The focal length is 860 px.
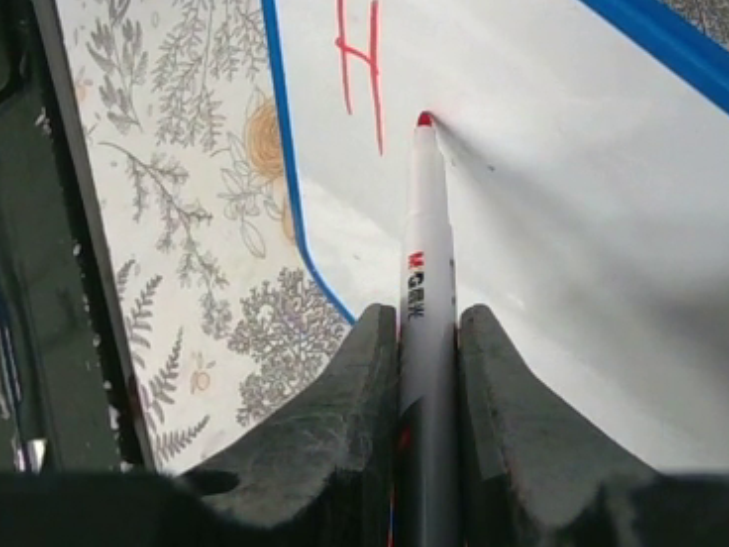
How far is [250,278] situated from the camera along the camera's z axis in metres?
0.390

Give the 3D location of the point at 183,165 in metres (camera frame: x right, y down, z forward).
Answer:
(-0.086, -0.052, 0.417)

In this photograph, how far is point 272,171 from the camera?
0.389 meters

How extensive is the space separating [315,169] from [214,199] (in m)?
0.145

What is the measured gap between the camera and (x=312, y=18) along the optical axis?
21.1cm

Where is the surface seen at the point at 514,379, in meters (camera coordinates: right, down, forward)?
(0.019, 0.013, 0.106)

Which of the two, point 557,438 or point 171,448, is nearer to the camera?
point 557,438

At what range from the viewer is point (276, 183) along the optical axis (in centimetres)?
38.8

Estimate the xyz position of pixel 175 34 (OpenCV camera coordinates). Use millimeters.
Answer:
(-94, -119, 429)

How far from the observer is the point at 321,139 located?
0.251 metres

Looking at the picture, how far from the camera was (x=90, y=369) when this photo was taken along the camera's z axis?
1.419 feet

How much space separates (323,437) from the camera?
0.296 feet

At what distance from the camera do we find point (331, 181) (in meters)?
0.265

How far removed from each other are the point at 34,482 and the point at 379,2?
0.158 meters

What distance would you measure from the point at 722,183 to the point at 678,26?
0.024m

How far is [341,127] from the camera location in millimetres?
235

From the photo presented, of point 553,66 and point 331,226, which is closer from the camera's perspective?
point 553,66

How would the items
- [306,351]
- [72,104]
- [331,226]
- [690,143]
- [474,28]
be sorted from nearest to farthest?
[690,143] → [474,28] → [331,226] → [306,351] → [72,104]

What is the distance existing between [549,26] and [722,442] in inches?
3.49

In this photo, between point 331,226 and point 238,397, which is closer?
point 331,226

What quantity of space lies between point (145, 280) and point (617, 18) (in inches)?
13.16

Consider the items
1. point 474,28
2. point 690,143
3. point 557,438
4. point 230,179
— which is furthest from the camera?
point 230,179
